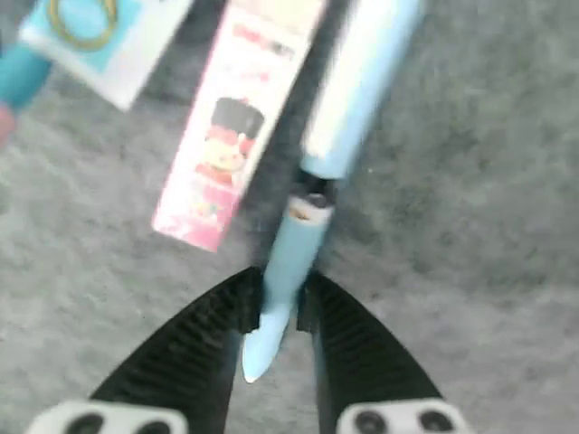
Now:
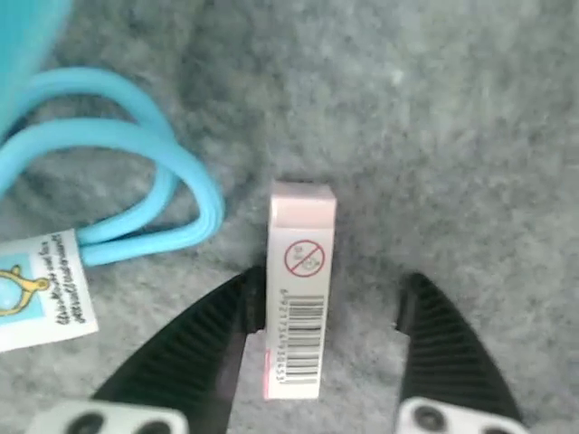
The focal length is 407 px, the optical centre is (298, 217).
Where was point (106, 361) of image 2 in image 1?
[43, 225]
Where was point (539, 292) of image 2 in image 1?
[549, 116]
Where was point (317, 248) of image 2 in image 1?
moved
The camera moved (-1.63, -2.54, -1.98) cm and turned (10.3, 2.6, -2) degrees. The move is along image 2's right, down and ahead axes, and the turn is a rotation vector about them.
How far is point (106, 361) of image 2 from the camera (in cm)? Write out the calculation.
Match in image 1: (43, 225)
Lens distortion: small
With the camera's turn undone = (43, 225) rotated by (-10.3, -2.6, 2) degrees = (10, 291)
Shift in x = 10 - 106 = -96 px
Pixels from centre = 10 - 298 = -288 px
Depth = (focal length × move right - pixels from centre × move ahead) / shift = (407 × (-1.63) - (-288) × (-1.98)) / (-96) = (-663.41 - 570.24) / (-96) = -1233.65 / (-96) = 12.9 cm
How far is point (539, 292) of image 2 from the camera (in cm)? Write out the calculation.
Match in image 1: (549, 116)
Lens distortion: small
With the camera's turn undone = (549, 116) rotated by (-10.3, -2.6, 2) degrees = (520, 201)
Shift in y = 201 - 292 = -91 px
Pixels from centre = 201 - 217 = -16 px
Depth = (focal length × move down - pixels from centre × move ahead) / shift = (407 × (-2.54) - (-16) × (-1.98)) / (-91) = (-1033.78 - 31.68) / (-91) = -1065.46 / (-91) = 11.7 cm
